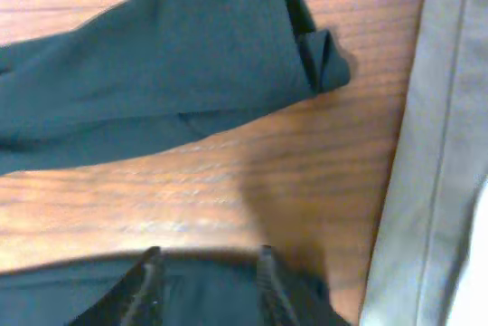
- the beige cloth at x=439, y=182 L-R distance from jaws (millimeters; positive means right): +90
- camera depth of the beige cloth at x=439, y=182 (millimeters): 114
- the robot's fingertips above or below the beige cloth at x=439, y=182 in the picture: below
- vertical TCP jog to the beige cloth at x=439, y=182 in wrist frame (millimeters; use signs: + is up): +16
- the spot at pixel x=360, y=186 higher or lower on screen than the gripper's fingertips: higher
